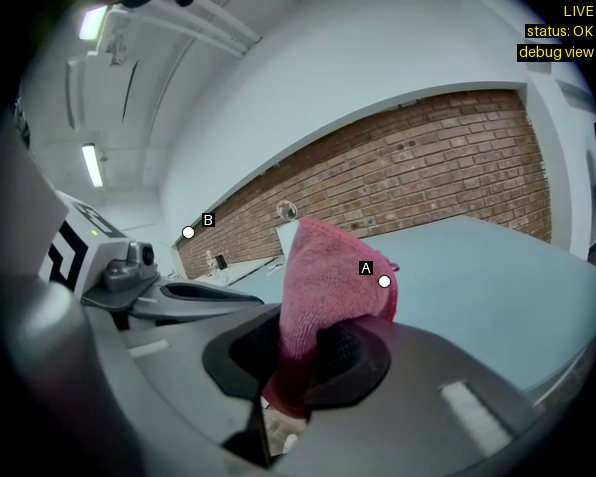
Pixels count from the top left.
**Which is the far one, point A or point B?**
Point B

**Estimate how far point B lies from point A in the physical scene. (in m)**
2.854 m

